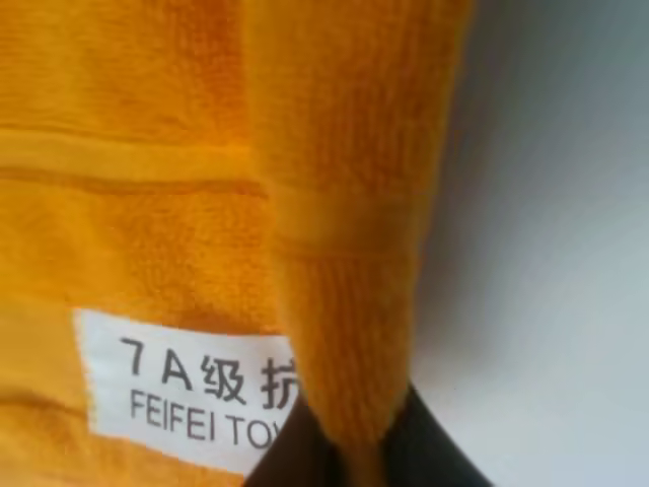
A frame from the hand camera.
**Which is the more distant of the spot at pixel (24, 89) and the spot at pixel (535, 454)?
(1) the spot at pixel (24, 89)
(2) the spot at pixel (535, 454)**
(2) the spot at pixel (535, 454)

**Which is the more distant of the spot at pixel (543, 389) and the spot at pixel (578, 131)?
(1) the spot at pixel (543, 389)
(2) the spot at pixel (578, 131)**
(1) the spot at pixel (543, 389)

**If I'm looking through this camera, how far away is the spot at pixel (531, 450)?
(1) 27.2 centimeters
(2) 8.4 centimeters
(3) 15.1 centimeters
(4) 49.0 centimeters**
(3) 15.1 centimeters

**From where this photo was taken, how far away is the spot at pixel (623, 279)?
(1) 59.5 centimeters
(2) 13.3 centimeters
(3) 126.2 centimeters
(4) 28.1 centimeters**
(2) 13.3 centimeters

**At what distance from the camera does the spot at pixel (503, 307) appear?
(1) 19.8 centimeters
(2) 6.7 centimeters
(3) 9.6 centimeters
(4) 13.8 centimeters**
(4) 13.8 centimeters

